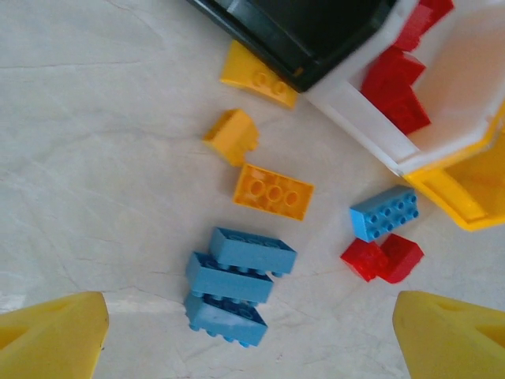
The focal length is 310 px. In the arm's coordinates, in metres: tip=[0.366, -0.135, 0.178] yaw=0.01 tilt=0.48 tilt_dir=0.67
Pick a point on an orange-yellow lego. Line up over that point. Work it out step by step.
Orange-yellow lego: pixel (263, 189)
Spot straight below the gripper: (170, 206)
Error right in the image ≈ 0.068 m
Error up in the image ≈ 0.011 m
Image right, in the arm's axes = (cos(yaw), sin(yaw)) = (cos(0.01), sin(0.01)) = (1.000, 0.010)
Image up, in the arm's axes = (-sin(yaw), cos(yaw)) = (-0.010, 1.000)
Move = error right × image right + error up × image up = 0.068 × (1.000, 0.010) + 0.011 × (-0.010, 1.000) = (0.068, 0.012) m
Goal = tip + move = (0.366, -0.135) + (0.068, 0.012) = (0.434, -0.123) m
Length of the move = √(0.068² + 0.012²) = 0.069 m
Lined up before the move (within 0.02 m)? 0.069 ≥ 0.02, so no
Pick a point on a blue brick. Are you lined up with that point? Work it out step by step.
Blue brick: pixel (390, 209)
Spot straight below the gripper: (170, 206)
Error right in the image ≈ 0.194 m
Error up in the image ≈ -0.016 m
Image right, in the arm's axes = (cos(yaw), sin(yaw)) = (cos(0.01), sin(0.01)) = (1.000, 0.010)
Image up, in the arm's axes = (-sin(yaw), cos(yaw)) = (-0.010, 1.000)
Move = error right × image right + error up × image up = 0.194 × (1.000, 0.010) + (-0.016) × (-0.010, 1.000) = (0.194, -0.014) m
Goal = tip + move = (0.366, -0.135) + (0.194, -0.014) = (0.560, -0.149) m
Length of the move = √(0.194² + (-0.014)²) = 0.195 m
Lined up (within 0.02 m)? 0.195 ≥ 0.02, so no
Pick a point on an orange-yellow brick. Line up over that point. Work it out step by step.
Orange-yellow brick: pixel (246, 73)
Spot straight below the gripper: (170, 206)
Error right in the image ≈ 0.057 m
Error up in the image ≈ 0.097 m
Image right, in the arm's axes = (cos(yaw), sin(yaw)) = (cos(0.01), sin(0.01)) = (1.000, 0.010)
Image up, in the arm's axes = (-sin(yaw), cos(yaw)) = (-0.010, 1.000)
Move = error right × image right + error up × image up = 0.057 × (1.000, 0.010) + 0.097 × (-0.010, 1.000) = (0.056, 0.098) m
Goal = tip + move = (0.366, -0.135) + (0.056, 0.098) = (0.422, -0.037) m
Length of the move = √(0.056² + 0.098²) = 0.113 m
Lined up before the move (within 0.02 m)? 0.113 ≥ 0.02, so no
